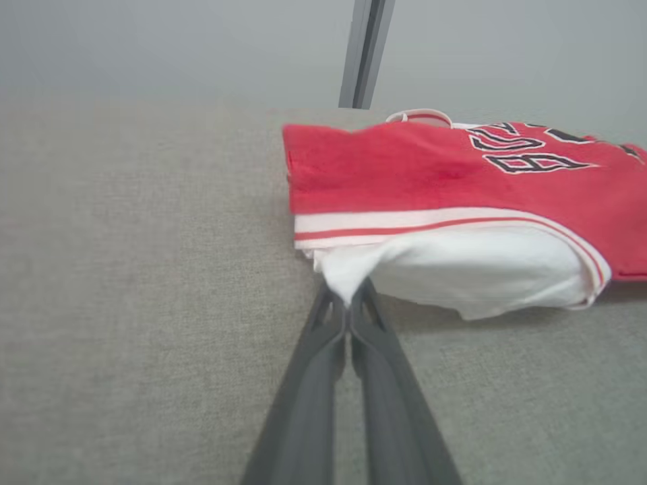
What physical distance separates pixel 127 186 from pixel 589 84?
96.2 centimetres

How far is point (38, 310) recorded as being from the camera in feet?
0.425

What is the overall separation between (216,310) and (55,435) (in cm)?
6.3

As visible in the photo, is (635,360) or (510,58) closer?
(635,360)

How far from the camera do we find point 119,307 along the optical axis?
13.5cm

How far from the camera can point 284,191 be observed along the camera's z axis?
20.5 cm

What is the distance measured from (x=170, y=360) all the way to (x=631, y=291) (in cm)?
26.2

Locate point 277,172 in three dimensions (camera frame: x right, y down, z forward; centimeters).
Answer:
(-2.9, -4.6, 22.2)

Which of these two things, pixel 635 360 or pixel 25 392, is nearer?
pixel 25 392

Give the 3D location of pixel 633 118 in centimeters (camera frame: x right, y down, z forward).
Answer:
(83.1, -33.8, 80.0)

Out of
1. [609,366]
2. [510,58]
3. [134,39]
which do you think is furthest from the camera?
[510,58]

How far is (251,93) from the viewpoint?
23.71 inches

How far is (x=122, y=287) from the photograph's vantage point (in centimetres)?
14.2

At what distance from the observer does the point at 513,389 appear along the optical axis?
138mm

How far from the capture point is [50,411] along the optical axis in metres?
0.107

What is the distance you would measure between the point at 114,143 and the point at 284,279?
151 mm

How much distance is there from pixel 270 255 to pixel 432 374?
9.4cm

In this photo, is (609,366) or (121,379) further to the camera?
(609,366)

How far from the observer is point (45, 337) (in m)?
0.123

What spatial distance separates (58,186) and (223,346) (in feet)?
0.429

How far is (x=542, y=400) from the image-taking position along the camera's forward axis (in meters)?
0.137

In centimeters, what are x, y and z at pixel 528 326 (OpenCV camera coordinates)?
(10.9, 4.5, 16.3)

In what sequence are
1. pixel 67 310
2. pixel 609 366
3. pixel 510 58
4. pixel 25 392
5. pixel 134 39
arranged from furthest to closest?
pixel 510 58
pixel 134 39
pixel 609 366
pixel 67 310
pixel 25 392
